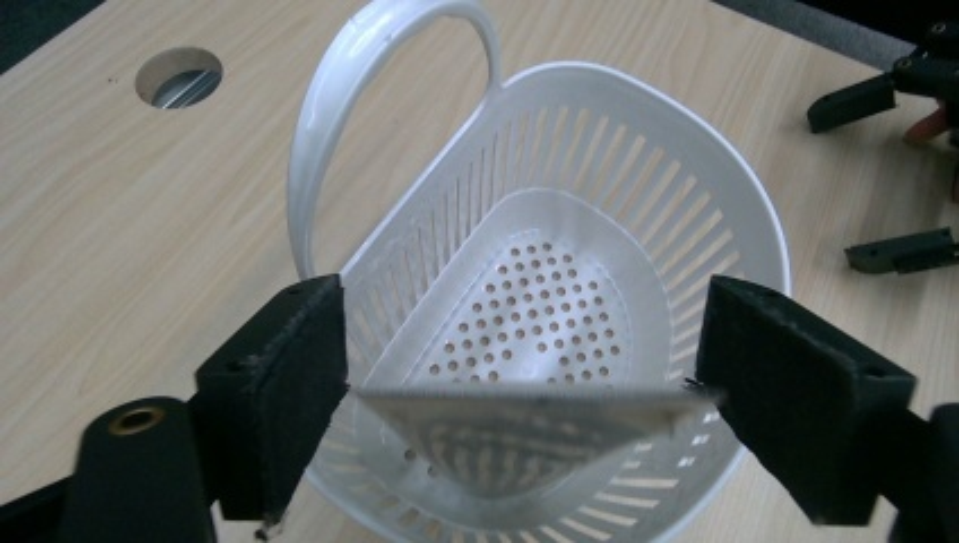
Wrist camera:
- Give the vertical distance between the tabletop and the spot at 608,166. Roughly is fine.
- Its height is 61 millimeters.
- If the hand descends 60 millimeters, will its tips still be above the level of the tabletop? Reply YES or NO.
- YES.
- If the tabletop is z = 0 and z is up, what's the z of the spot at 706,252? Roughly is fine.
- Its height is 68 millimeters.
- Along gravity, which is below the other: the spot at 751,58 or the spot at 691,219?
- The spot at 751,58 is lower.
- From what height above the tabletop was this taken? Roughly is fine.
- It's 227 millimeters up.
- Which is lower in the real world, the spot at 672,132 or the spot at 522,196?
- The spot at 522,196 is lower.
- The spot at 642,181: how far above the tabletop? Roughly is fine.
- It's 64 millimeters up.
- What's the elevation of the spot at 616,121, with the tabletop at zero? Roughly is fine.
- It's 84 millimeters up.
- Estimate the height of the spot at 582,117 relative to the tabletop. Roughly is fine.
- It's 80 millimeters up.
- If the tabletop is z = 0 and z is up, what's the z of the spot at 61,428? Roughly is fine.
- It's 0 millimeters up.
